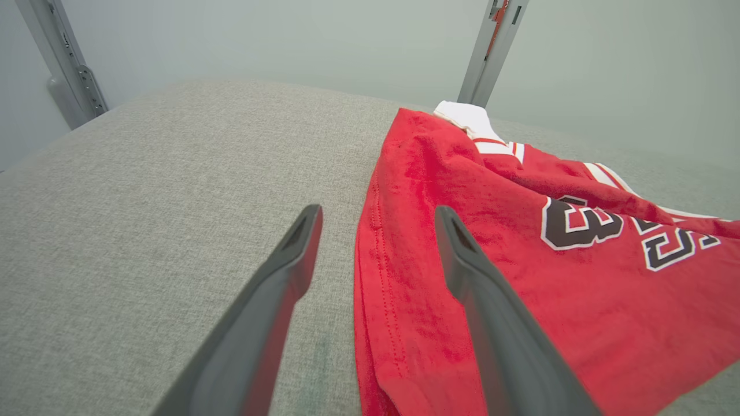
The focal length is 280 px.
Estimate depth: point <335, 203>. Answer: 22.3 cm
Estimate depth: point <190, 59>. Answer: 66.4 cm
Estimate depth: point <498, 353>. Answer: 6.0 cm
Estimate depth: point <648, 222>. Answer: 21.7 cm
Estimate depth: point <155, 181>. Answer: 21.7 cm
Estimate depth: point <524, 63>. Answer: 63.7 cm
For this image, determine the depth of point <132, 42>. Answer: 64.2 cm
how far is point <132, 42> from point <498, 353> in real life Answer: 92.9 cm
